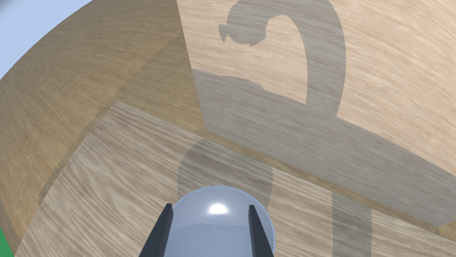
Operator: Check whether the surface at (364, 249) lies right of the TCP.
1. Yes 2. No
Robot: 1
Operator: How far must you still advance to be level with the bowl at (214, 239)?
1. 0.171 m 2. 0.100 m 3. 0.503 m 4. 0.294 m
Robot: 2
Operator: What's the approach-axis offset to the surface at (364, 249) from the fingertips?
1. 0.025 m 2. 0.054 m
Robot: 2
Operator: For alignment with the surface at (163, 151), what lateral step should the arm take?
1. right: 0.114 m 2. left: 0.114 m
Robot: 2
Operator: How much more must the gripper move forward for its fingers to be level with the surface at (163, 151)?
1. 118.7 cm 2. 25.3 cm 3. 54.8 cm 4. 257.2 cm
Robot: 2
